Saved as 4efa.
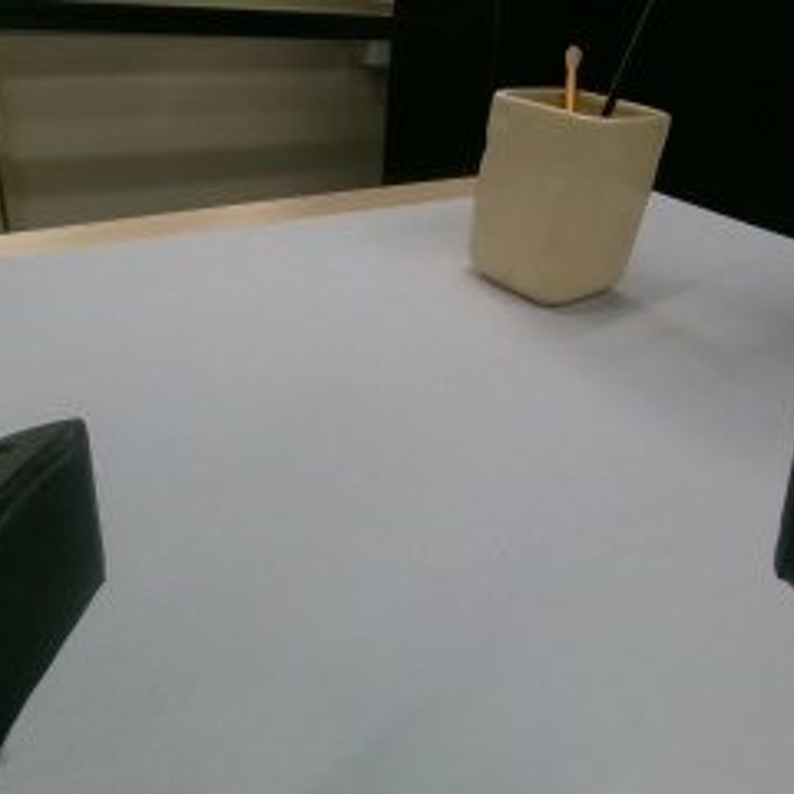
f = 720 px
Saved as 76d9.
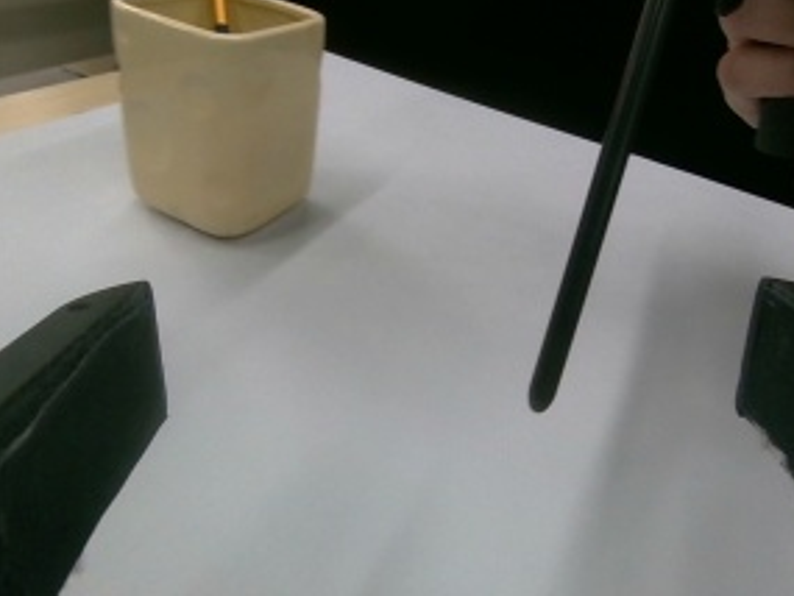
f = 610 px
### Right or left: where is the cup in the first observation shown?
right

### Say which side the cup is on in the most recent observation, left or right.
left

